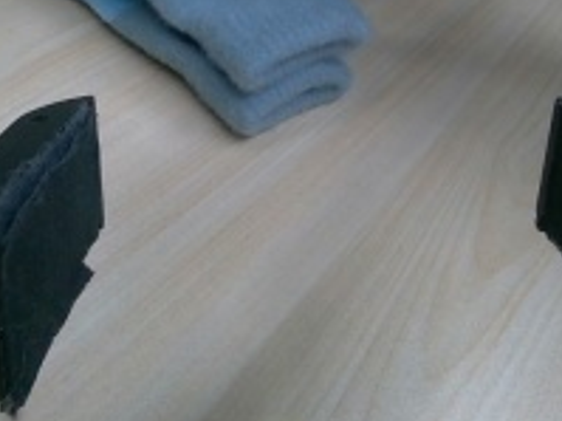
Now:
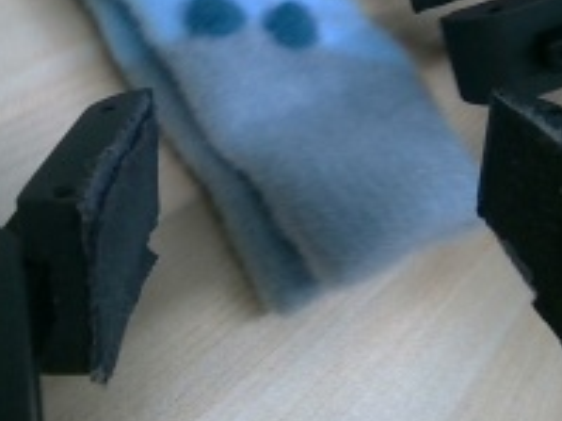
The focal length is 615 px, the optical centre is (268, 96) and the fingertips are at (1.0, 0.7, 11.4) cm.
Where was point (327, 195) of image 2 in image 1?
[236, 35]
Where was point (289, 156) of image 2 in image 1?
[210, 15]
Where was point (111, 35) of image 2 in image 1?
[95, 9]
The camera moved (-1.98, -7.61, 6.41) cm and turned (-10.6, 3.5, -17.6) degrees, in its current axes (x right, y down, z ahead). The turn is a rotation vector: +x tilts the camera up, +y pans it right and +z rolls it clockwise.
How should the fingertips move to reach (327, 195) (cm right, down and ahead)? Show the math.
Match in image 1: (236, 35)
Lens distortion: small
Without the rotation = (236, 35) rotated by (10.6, -3.5, 17.6) degrees = (235, -95)
Parallax in y = -95 - 195 = -290 px
Pixels from centre = -95 - 96 = -191 px
Depth = (focal length * move down - pixels from centre * move ahead) / parallax = (615 * (-7.61) - (-191) * 6.41) / (-290) = (-4680.15 - (-1224.31)) / (-290) = -3455.84 / (-290) = 11.9 cm
Right of the camera = (x - centre x) * depth / focal length = (327 - 268) * 11.9 / 615 = 1.1 cm
Down from the camera = (y - centre y) * depth / focal length = (195 - 96) * 11.9 / 615 = 1.9 cm
Offset = (right, down, depth) - fingertips = (1.1, 1.9, 11.9) - (1.0, 0.7, 11.4) = (0.1, 1.2, 0.5) cm
Between the fingers? maybe
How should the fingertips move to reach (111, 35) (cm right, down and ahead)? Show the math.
Match in image 1: (95, 9)
Lens distortion: small
Without the rotation = (95, 9) rotated by (10.6, -3.5, 17.6) degrees = (99, -172)
Parallax in y = -172 - 35 = -207 px
Pixels from centre = -172 - 96 = -268 px
Depth = (focal length * move down - pixels from centre * move ahead) / parallax = (615 * (-7.61) - (-268) * 6.41) / (-207) = (-4680.15 - (-1717.88)) / (-207) = -2962.27 / (-207) = 14.3 cm
Right of the camera = (x - centre x) * depth / focal length = (111 - 268) * 14.3 / 615 = -3.7 cm
Down from the camera = (y - centre y) * depth / focal length = (35 - 96) * 14.3 / 615 = -1.4 cm
Offset = (right, down, depth) - fingertips = (-3.7, -1.4, 14.3) - (1.0, 0.7, 11.4) = (-4.7, -2.1, 2.9) cm
Between the fingers? no
